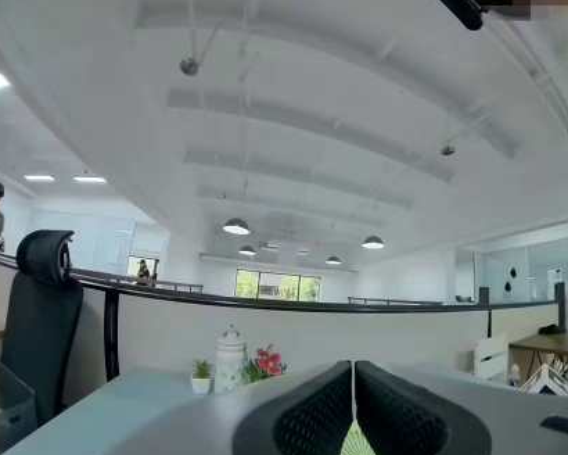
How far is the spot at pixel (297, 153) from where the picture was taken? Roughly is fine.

408 centimeters

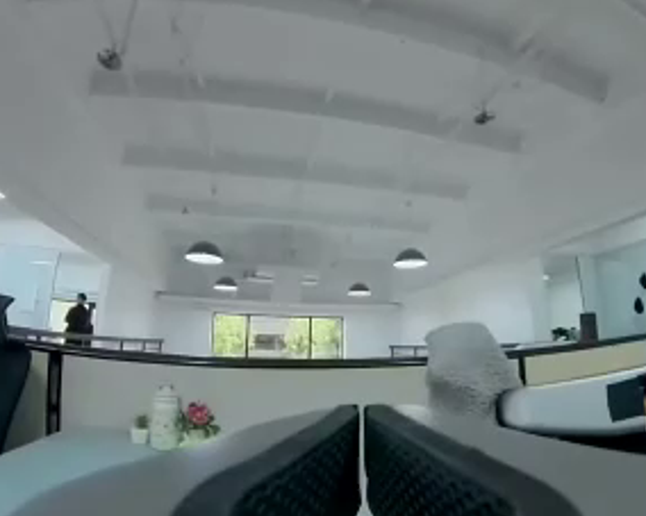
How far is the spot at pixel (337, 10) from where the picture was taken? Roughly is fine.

227 centimeters

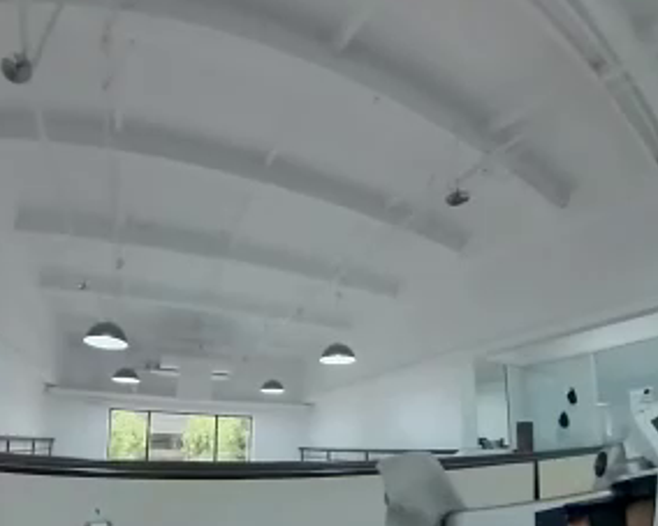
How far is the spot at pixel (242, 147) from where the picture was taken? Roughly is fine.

337 centimeters

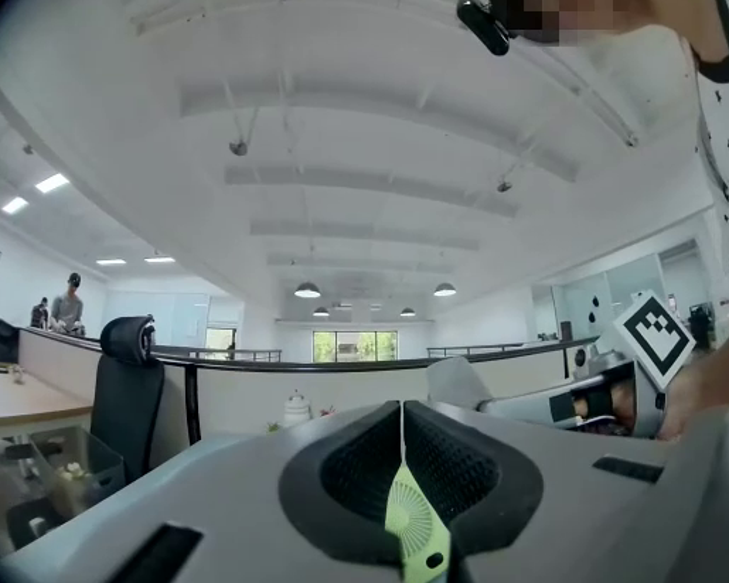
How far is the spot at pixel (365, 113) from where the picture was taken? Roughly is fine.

193 centimeters

